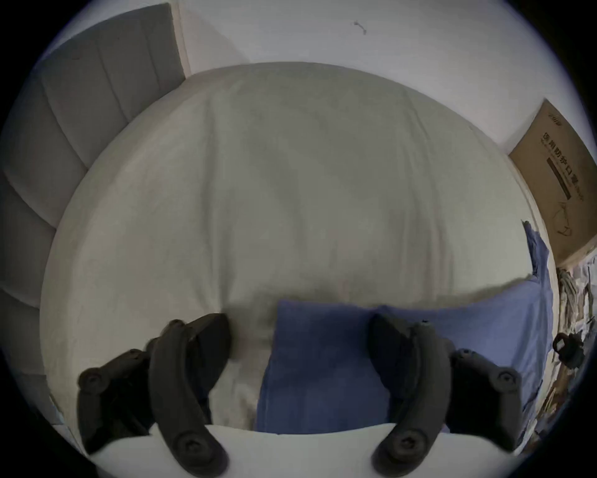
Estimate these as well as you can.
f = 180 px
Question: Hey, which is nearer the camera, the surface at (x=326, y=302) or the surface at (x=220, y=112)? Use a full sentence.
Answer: Of the surface at (x=326, y=302) and the surface at (x=220, y=112), nearest the camera position is the surface at (x=326, y=302).

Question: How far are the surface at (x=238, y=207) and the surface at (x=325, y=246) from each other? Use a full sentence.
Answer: The Euclidean distance from the surface at (x=238, y=207) to the surface at (x=325, y=246) measures 67 millimetres.

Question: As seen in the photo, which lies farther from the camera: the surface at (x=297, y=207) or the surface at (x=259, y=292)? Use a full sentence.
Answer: Between the surface at (x=259, y=292) and the surface at (x=297, y=207), the one that lies farther from the camera is the surface at (x=297, y=207).

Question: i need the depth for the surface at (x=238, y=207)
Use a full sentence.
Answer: Along the camera's viewing axis, the surface at (x=238, y=207) is 121 millimetres out.

